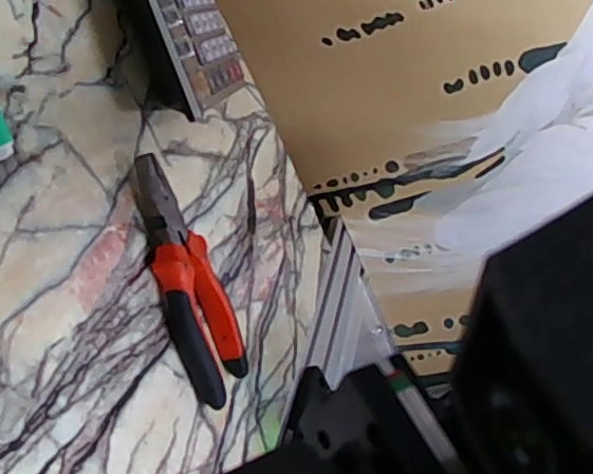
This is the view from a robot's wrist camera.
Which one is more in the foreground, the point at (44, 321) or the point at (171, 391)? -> the point at (44, 321)
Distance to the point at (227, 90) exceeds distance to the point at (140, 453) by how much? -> 6.9 inches
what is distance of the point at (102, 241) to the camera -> 14.8 inches
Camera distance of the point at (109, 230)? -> 15.1 inches
